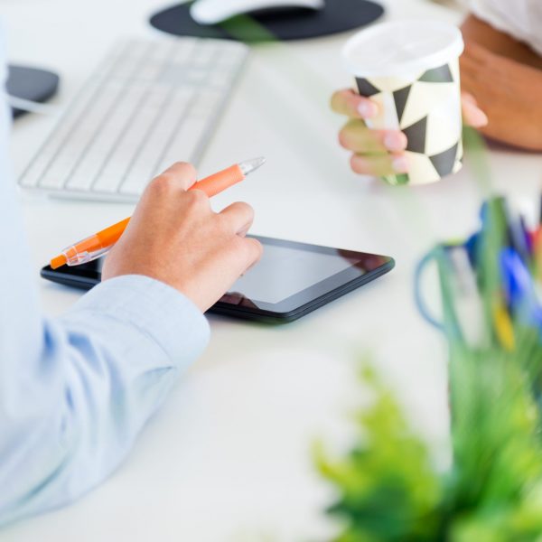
Q: The orange pen at <117, 228> and the paper coffee cup at <413, 91>: distance (centimeters)? Roughly is fine. Spell it out.
A: Twenty centimetres.
Q: Between the black tablet at <274, 279> and the shirt cuff at <152, 313>, what's the distance (centimeters)? Roughly is fine. Spell it out.
A: Eleven centimetres.
Q: From the camera, how far is the black tablet at <274, 279> (centimeters)? Roughly is fine. Spell it out.
A: Eighty-eight centimetres.
Q: camera to the paper coffee cup at <413, 91> distance pls
In centimeters, please. Roughly is fine. Spell it out.
A: Ninety-two centimetres.
Q: Which is further off, the surface at <40, 396> or the orange pen at <117, 228>?
A: The orange pen at <117, 228>.
Q: For this image, determine the depth of the shirt cuff at <152, 313>. In centimeters, please. Roughly is fine. Spell it out.
A: Seventy-nine centimetres.
Q: From this vantage point, how far off is the surface at <509, 348> (centimeters)? Roughly is fine. Spell it out.
A: Fifty-six centimetres.
